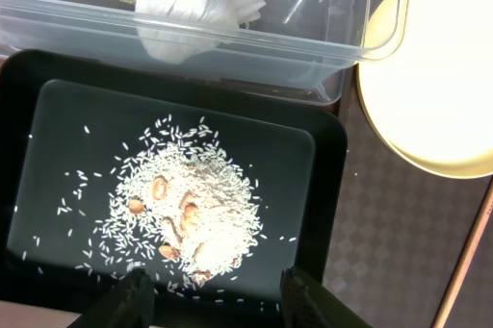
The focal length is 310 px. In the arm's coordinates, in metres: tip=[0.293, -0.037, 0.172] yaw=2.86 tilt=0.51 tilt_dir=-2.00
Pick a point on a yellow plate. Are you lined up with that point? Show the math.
Yellow plate: at (438, 91)
Where the gripper would land: (194, 222)
Offset right in the picture ≈ 0.223 m
Offset up in the picture ≈ 0.122 m
Picture right, in the arm's axes = (cos(yaw), sin(yaw)) = (cos(2.86), sin(2.86)) = (-0.961, 0.278)
Picture up, in the arm's axes = (-sin(yaw), cos(yaw)) = (-0.278, -0.961)
Move = offset right × picture right + offset up × picture up = 0.223 × (-0.961, 0.278) + 0.122 × (-0.278, -0.961) = (-0.248, -0.055) m
Goal = tip + move = (0.293, -0.037) + (-0.248, -0.055) = (0.045, -0.092) m
Distance to move = √((-0.248)² + (-0.055)²) = 0.254 m
Lined up (within 0.02 m)? 0.254 ≥ 0.02, so no
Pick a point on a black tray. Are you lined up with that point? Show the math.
Black tray: at (60, 92)
Where the gripper would land: (194, 222)
Offset right in the picture ≈ -0.117 m
Offset up in the picture ≈ 0.111 m
Picture right, in the arm's axes = (cos(yaw), sin(yaw)) = (cos(2.86), sin(2.86)) = (-0.961, 0.278)
Picture up, in the arm's axes = (-sin(yaw), cos(yaw)) = (-0.278, -0.961)
Move = offset right × picture right + offset up × picture up = -0.117 × (-0.961, 0.278) + 0.111 × (-0.278, -0.961) = (0.082, -0.139) m
Goal = tip + move = (0.293, -0.037) + (0.082, -0.139) = (0.375, -0.176) m
Distance to move = √(0.082² + (-0.139)²) = 0.161 m
Lined up (within 0.02 m)? 0.161 ≥ 0.02, so no
